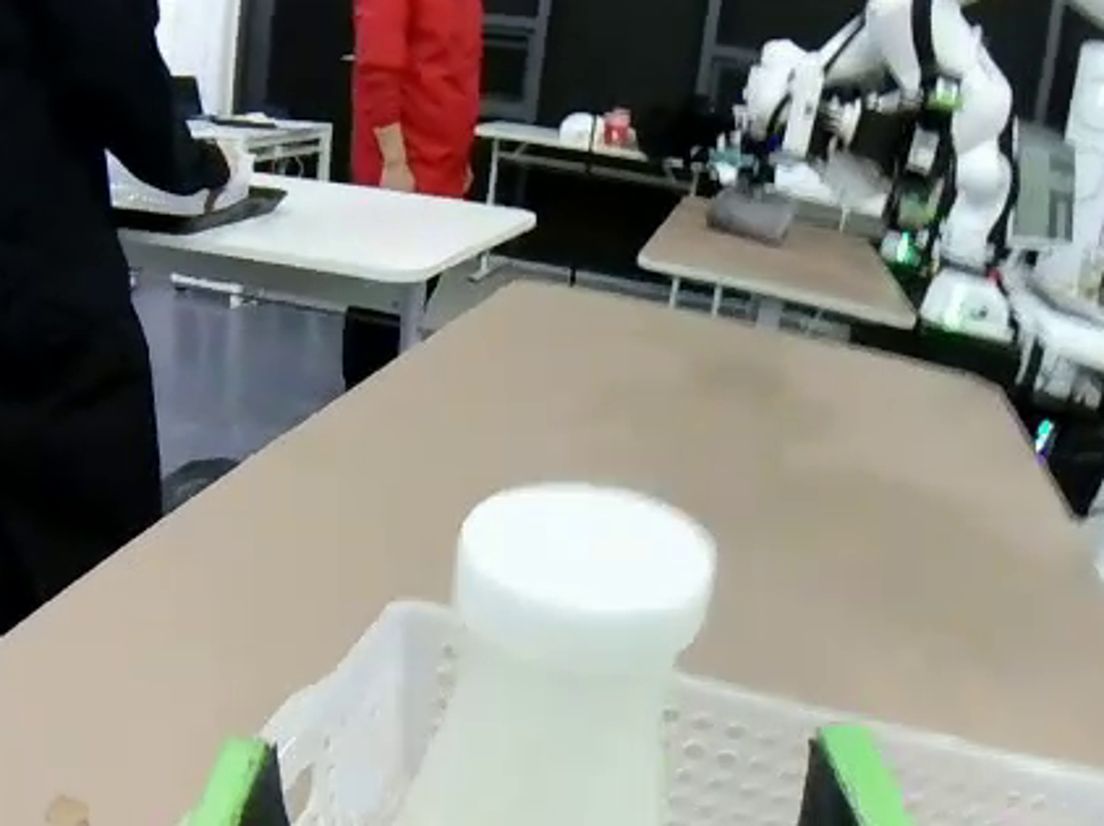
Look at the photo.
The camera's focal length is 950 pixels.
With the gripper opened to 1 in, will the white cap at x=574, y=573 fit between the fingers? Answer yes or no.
No.
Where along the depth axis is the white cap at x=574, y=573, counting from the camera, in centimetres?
17.4 cm, roughly.
